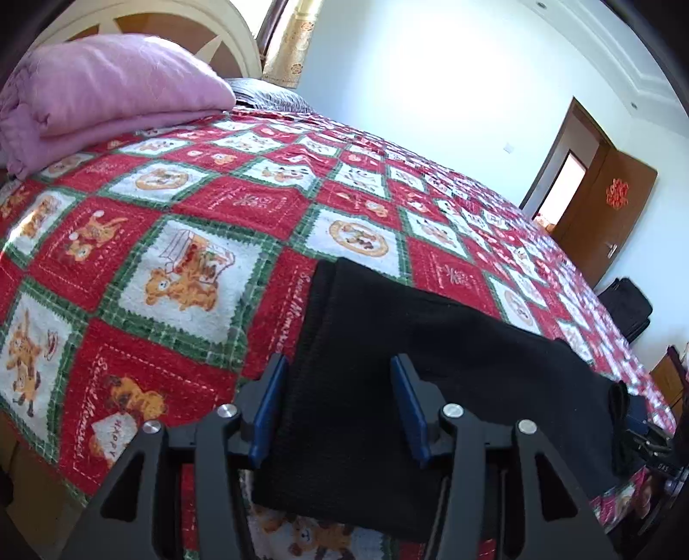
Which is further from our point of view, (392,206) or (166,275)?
(392,206)

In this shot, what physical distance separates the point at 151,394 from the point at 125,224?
0.125m

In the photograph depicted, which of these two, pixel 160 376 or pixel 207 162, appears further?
pixel 207 162

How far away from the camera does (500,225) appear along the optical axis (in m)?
0.586

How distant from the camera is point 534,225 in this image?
3.327 feet

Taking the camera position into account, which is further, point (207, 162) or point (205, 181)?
point (207, 162)

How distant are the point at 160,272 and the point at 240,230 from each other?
0.205 ft

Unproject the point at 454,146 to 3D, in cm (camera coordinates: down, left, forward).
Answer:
(-131.3, -105.3, 191.8)

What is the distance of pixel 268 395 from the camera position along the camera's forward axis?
0.274ft

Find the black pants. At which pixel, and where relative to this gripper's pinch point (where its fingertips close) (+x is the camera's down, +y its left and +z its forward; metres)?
[488,359], offset (0.006, -0.095, 0.011)

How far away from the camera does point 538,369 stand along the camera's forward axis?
14.8 centimetres

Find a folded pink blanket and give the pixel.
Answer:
[107, 90]

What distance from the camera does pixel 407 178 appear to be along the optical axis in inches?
19.69

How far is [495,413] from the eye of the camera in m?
0.119

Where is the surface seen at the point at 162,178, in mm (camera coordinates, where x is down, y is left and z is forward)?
(-108, 162, 190)

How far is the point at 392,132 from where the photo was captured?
193.4cm

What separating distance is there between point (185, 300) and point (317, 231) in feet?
0.372

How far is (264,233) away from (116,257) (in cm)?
10.4

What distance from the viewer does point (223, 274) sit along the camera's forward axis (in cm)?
13.8
